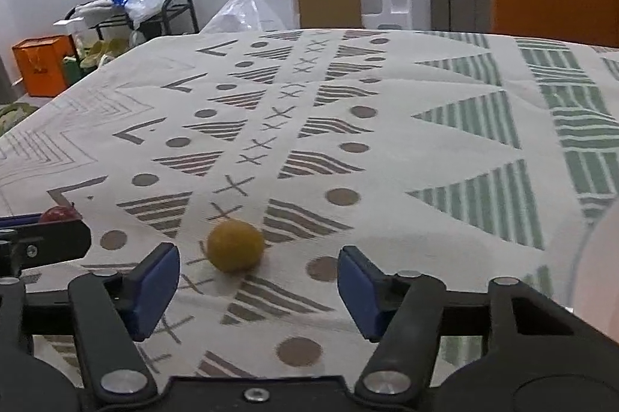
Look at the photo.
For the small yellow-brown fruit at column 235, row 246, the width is 1.1in.
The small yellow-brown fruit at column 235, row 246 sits 8.3in from the camera.
